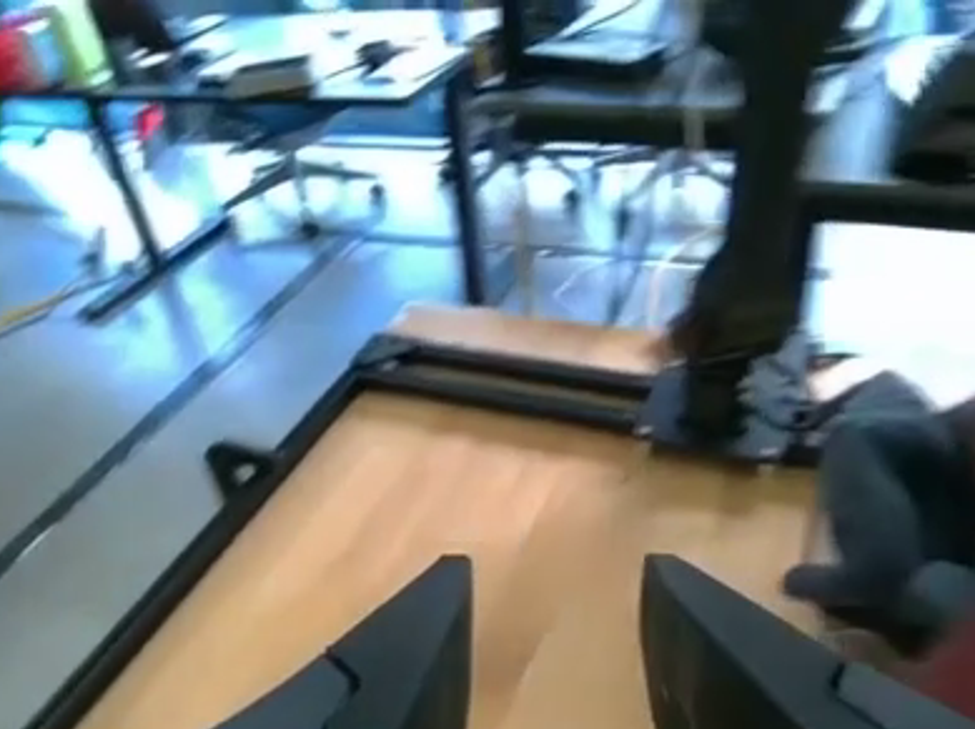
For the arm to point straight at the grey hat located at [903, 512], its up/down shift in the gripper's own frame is 0.119 meters down.
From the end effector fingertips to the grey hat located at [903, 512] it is 0.393 meters.
